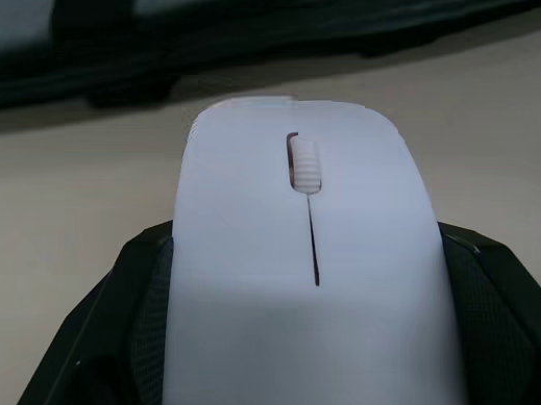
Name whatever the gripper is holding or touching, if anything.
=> a white computer mouse
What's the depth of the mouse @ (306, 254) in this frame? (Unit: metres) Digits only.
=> 0.074
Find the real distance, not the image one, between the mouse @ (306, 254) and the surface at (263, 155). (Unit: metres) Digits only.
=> 0.025
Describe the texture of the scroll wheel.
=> The scroll wheel has raised ridges running across it.
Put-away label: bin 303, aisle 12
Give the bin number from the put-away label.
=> bin 303
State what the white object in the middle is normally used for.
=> moving a computer's cursor and clicking
